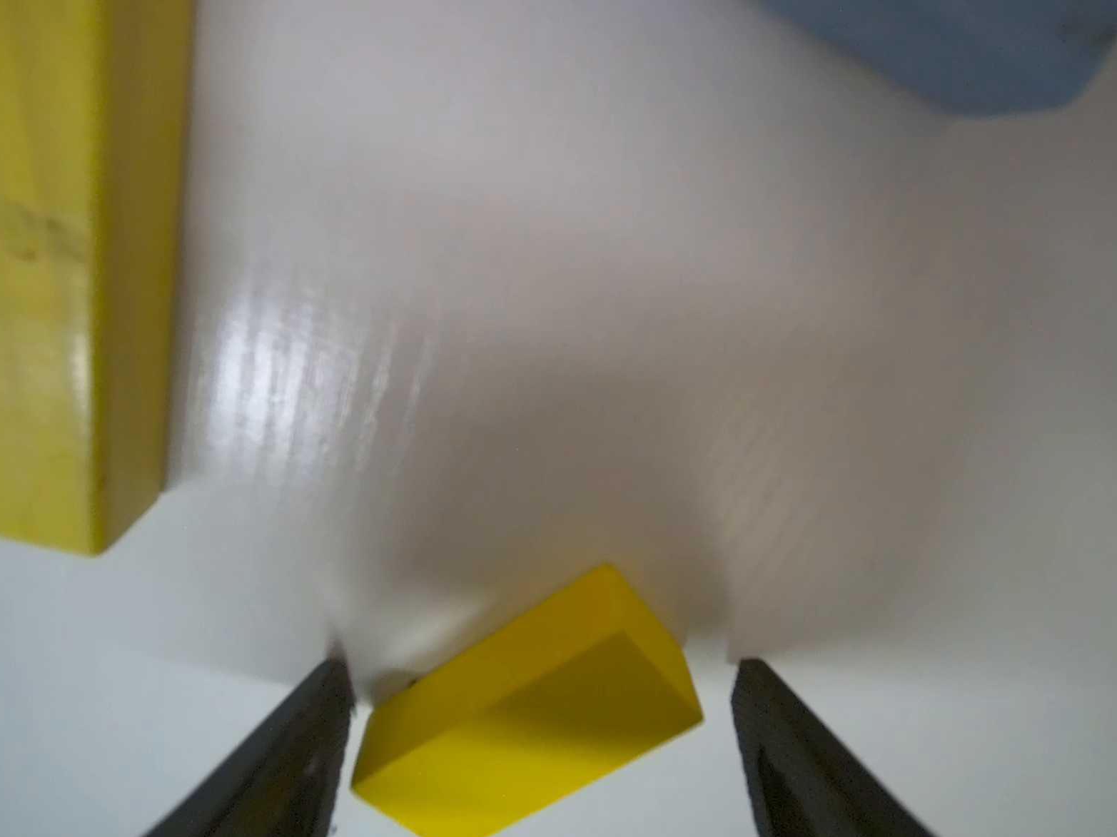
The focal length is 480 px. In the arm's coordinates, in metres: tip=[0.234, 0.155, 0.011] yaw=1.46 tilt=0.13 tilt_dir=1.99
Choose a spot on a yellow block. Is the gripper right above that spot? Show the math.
Yellow block: pixel (569, 691)
Going straight down, the gripper lands at: (533, 698)
Offset right in the picture: about 0.006 m
Offset up in the picture: about 0.014 m
Picture right, in the arm's axes = (cos(yaw), sin(yaw)) = (cos(1.46), sin(1.46)) = (0.111, 0.994)
Picture up, in the arm's axes = (-sin(yaw), cos(yaw)) = (-0.994, 0.111)
Move = offset right * picture right + offset up * picture up = 0.006 * (0.111, 0.994) + 0.014 * (-0.994, 0.111) = (-0.013, 0.008) m
Target = tip + move = (0.234, 0.155) + (-0.013, 0.008) = (0.221, 0.163) m
Distance to move = sqrt((-0.013)^2 + 0.008^2) = 0.015 m
Lined up (within 0.02 m)? 0.015 < 0.02, so yes
